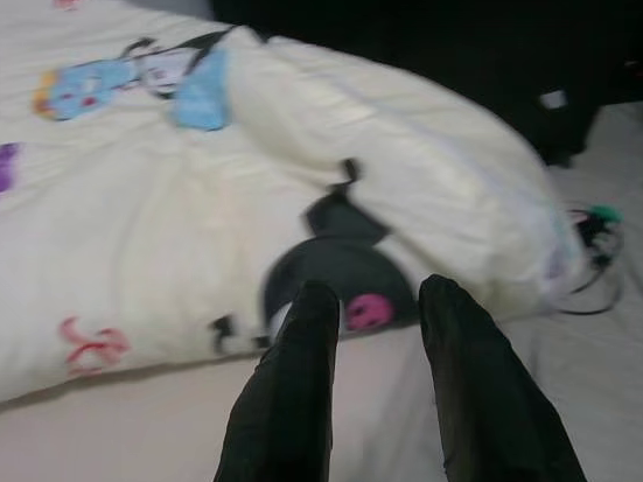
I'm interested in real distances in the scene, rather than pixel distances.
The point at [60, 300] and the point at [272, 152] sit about 20 cm from each other.
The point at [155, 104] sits 55 cm from the camera.
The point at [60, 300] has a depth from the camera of 34 cm.
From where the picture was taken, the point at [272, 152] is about 40 cm away.
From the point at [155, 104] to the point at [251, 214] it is 25 cm.
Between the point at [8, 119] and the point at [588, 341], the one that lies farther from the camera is the point at [588, 341].
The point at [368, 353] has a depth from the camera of 39 cm.
